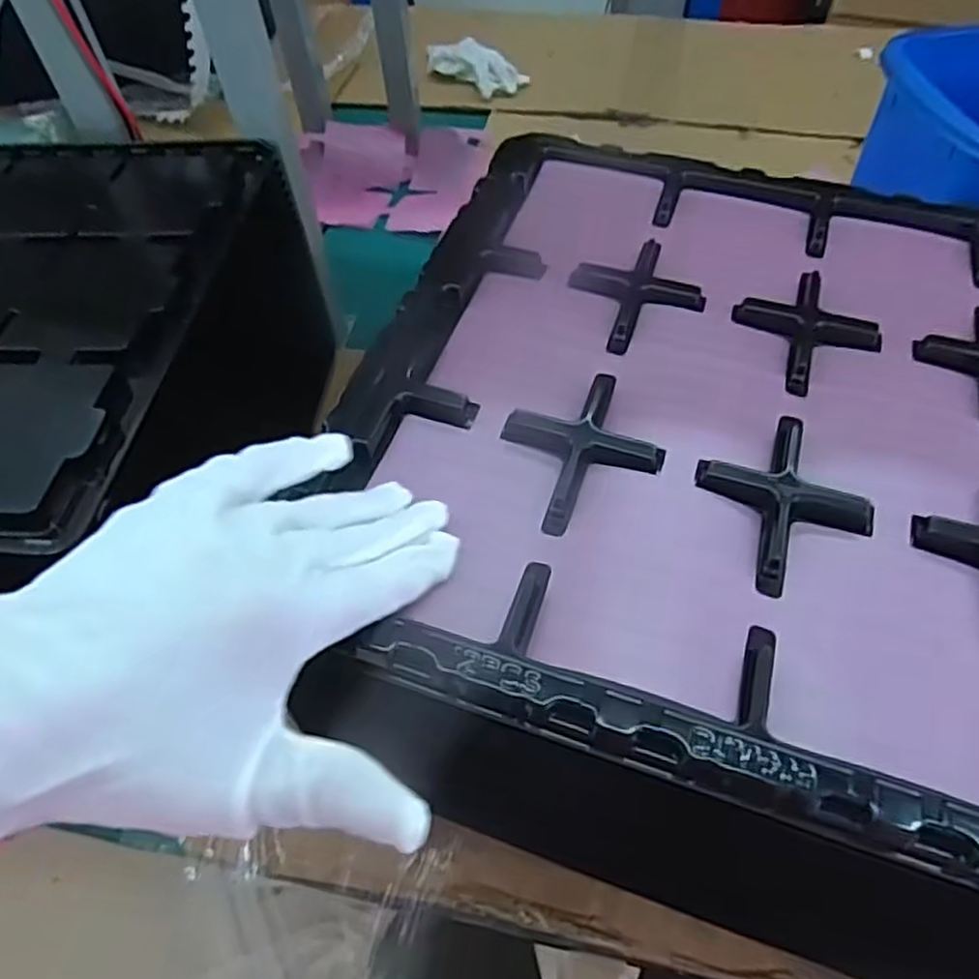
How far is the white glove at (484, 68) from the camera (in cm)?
96.4
